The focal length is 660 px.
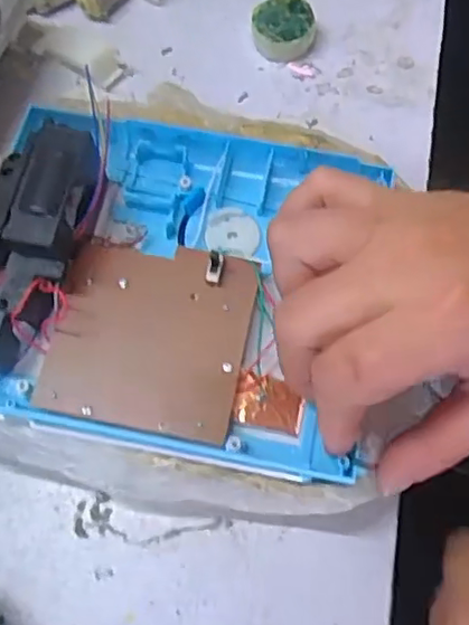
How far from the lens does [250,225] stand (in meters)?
0.282

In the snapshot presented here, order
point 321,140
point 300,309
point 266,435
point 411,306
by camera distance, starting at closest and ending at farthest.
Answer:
1. point 411,306
2. point 300,309
3. point 266,435
4. point 321,140

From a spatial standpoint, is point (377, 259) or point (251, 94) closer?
point (377, 259)

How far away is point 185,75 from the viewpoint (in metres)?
0.344

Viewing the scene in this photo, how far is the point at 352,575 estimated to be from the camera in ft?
0.874

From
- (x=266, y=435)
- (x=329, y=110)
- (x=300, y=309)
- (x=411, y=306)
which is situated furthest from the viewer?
(x=329, y=110)

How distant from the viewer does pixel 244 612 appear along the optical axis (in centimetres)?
26.3

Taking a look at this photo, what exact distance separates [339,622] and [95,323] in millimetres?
149

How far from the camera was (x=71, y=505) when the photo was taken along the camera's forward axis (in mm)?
276

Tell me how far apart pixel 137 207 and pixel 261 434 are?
0.110 m

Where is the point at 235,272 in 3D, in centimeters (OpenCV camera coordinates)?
(0.1, -1.6, 26.2)

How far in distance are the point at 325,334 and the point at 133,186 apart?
0.394 ft

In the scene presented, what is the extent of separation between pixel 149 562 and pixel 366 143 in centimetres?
22.0

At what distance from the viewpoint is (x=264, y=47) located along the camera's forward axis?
345mm

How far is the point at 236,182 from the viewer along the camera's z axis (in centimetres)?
29.0

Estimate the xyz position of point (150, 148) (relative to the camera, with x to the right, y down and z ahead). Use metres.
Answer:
(-0.037, -0.072, 0.288)

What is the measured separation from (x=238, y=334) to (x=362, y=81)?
169mm

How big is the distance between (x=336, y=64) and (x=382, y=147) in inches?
2.17

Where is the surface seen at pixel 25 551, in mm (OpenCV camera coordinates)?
(-82, 94, 269)

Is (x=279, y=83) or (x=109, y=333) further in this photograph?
(x=279, y=83)

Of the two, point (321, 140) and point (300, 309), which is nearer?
point (300, 309)

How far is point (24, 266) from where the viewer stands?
0.816 ft

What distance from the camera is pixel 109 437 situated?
9.59 inches
